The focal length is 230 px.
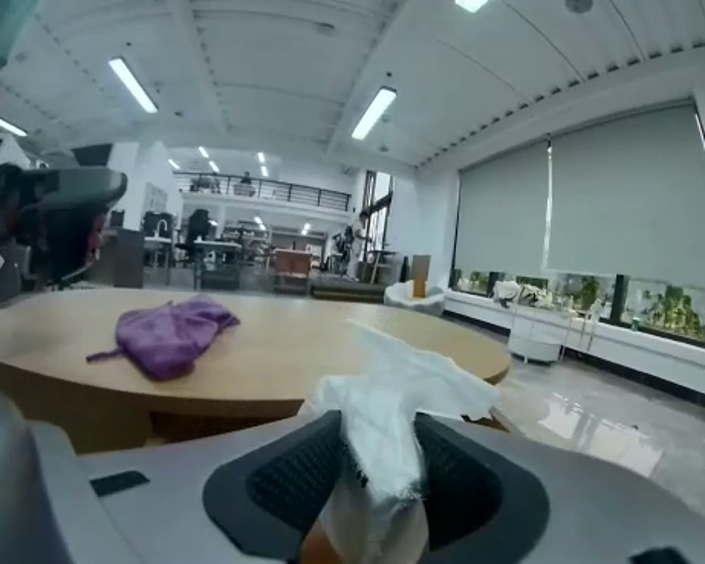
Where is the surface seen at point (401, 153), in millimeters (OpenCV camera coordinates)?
(896, -2508, 4112)

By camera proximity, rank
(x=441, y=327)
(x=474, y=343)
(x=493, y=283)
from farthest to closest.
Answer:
(x=493, y=283) → (x=441, y=327) → (x=474, y=343)

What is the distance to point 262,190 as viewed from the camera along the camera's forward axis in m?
5.566

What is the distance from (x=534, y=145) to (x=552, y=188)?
720 millimetres

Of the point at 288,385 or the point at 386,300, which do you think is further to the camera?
the point at 386,300

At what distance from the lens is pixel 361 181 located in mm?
5611

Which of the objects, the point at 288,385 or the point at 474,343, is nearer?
the point at 288,385

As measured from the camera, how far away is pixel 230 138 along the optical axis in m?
3.702

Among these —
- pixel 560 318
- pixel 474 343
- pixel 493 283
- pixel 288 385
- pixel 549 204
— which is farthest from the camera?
pixel 493 283

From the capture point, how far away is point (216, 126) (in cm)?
345.8

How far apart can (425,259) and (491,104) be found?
2758mm

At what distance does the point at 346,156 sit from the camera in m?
4.168

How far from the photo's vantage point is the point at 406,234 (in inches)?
199.21

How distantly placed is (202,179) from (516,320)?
7.673m

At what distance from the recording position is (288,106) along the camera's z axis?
3033mm

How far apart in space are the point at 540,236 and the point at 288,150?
4357mm

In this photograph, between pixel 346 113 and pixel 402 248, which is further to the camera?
pixel 402 248

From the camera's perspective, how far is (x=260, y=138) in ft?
12.685

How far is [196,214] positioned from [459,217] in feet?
16.024

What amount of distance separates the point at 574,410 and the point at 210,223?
5657 millimetres

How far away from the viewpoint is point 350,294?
163.09 inches

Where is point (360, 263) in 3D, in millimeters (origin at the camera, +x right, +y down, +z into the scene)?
(175, -431, 5394)

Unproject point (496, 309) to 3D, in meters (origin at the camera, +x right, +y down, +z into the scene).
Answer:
(1.800, 0.331, 2.542)
